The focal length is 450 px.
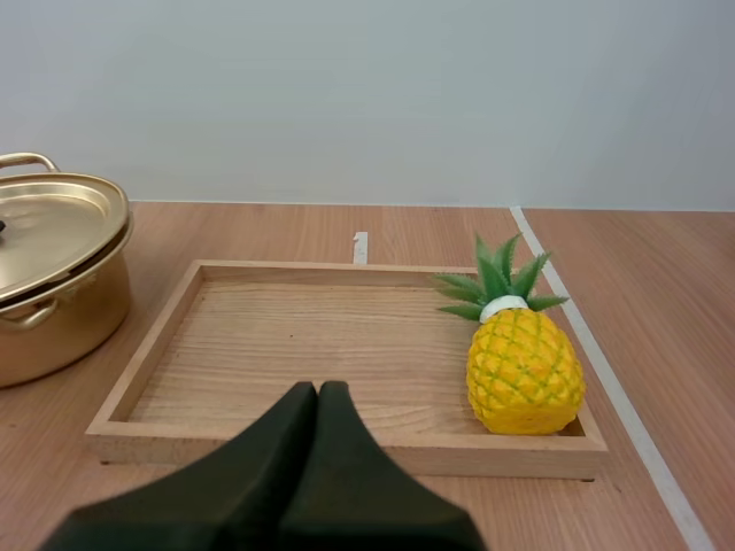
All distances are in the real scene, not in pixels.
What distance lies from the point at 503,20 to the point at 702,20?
0.168 meters

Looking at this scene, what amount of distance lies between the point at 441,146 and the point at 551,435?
11.99 inches

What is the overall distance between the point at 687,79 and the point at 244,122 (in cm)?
41.6

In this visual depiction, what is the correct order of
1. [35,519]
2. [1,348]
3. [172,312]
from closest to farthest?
[35,519]
[1,348]
[172,312]

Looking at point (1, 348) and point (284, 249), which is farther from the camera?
point (284, 249)

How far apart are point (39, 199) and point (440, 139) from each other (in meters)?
0.343

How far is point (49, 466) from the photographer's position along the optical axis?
0.763 ft

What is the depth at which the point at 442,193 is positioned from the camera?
47.5 centimetres

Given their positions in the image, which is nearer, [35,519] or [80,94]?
[35,519]

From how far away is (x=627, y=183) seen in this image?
1.524 feet

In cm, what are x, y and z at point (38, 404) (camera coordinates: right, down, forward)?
(-20.0, 7.5, 26.5)

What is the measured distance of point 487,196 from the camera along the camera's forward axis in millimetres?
477

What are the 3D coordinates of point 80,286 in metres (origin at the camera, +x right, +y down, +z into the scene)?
(-0.173, 0.004, 0.263)

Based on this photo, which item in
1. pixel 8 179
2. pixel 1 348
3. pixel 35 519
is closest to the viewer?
pixel 35 519

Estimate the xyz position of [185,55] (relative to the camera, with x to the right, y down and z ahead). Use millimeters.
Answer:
(-166, -202, 396)

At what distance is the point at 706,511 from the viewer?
0.219 m

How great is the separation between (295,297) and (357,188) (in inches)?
7.10

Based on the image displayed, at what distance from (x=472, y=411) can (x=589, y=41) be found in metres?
0.340

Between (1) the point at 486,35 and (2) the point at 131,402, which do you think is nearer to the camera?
(2) the point at 131,402

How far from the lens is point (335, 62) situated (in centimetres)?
39.8

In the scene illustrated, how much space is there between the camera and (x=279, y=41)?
0.388 m

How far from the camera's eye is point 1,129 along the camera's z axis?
439 mm

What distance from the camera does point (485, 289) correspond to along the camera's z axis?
0.884 feet
